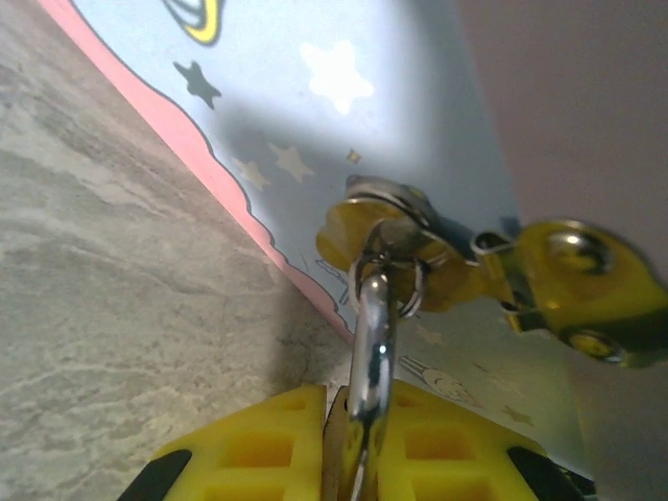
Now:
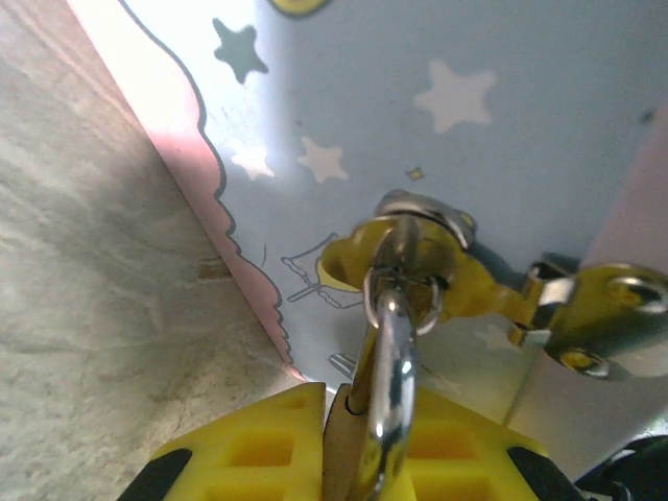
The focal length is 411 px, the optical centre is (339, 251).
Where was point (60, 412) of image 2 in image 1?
[211, 341]
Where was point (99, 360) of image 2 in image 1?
[234, 304]
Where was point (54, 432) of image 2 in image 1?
[210, 355]
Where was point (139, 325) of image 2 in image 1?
[260, 277]
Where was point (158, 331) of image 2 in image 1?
[276, 284]
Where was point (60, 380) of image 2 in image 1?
[208, 316]
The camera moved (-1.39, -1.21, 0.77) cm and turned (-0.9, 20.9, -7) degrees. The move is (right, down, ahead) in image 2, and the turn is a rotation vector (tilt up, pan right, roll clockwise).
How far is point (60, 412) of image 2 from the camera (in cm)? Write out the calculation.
In image 1: (211, 341)
Lens distortion: small
Corrected for the turn = (211, 341) rotated by (0.9, -20.9, 7) degrees = (4, 323)
Disparity in y = 323 - 412 = -89 px
Pixels from centre = 323 - 251 = 72 px
Depth = (focal length * move down - pixels from centre * move ahead) / disparity = (411 * (-1.21) - 72 * 0.77) / (-89) = (-497.31 - 55.44) / (-89) = -552.75 / (-89) = 6.2 cm
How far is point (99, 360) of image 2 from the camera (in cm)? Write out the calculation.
In image 1: (234, 304)
Lens distortion: small
Corrected for the turn = (234, 304) rotated by (0.9, -20.9, 7) degrees = (43, 281)
Disparity in y = 281 - 360 = -79 px
Pixels from centre = 281 - 251 = 30 px
Depth = (focal length * move down - pixels from centre * move ahead) / disparity = (411 * (-1.21) - 30 * 0.77) / (-79) = (-497.31 - 23.1) / (-79) = -520.41 / (-79) = 6.6 cm
